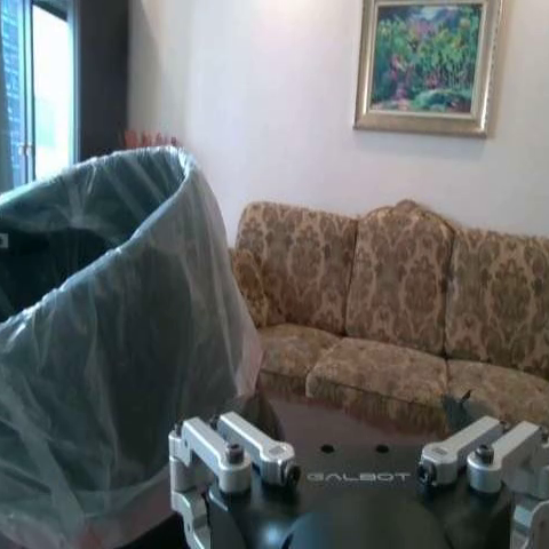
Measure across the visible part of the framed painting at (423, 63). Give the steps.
Real span ~ 79.1 cm
Edges: (360, 60), (493, 68)
Span in the image = sqrt((493 - 360)**2 + (68 - 60)**2) = 133 px
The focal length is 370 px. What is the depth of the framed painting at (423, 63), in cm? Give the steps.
Distance = focal length * real span / span in the image = 370 * 79.1 / 133 = 220.1 cm
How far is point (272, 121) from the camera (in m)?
2.565
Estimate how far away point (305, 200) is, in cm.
252.6
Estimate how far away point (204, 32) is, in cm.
266.8
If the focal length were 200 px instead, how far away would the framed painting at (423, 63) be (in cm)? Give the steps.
Distance = focal length * real span / span in the image = 200 * 79.1 / 133 = 118.9 cm
